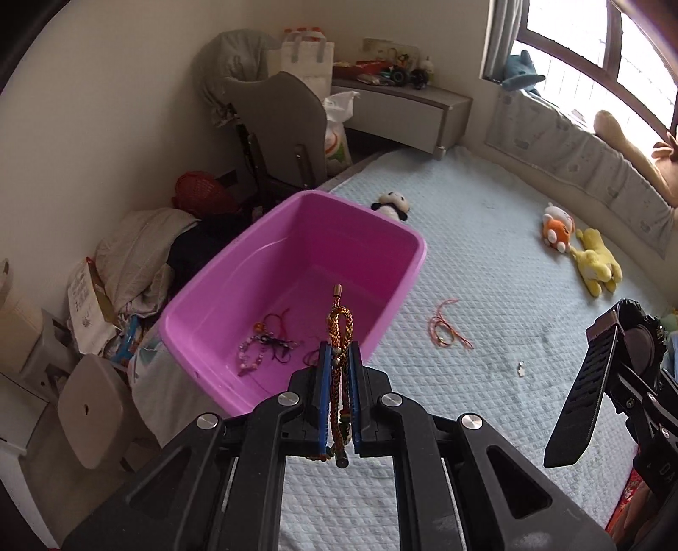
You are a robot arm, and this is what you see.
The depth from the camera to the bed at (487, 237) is 66.7 cm.
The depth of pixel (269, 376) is 43.7 cm.
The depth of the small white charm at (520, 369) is 43.9 cm.
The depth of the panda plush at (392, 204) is 66.6 cm.
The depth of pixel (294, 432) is 6.9 cm.
